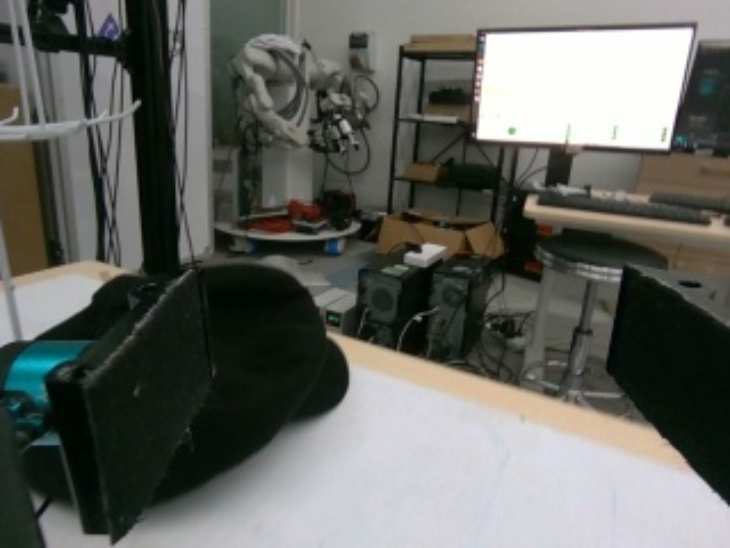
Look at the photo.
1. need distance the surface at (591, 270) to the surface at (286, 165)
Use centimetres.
236.3 centimetres
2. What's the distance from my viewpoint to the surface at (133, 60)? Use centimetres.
131.6 centimetres
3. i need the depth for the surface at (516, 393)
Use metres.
0.475 metres
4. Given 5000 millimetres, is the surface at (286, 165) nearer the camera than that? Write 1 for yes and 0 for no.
1
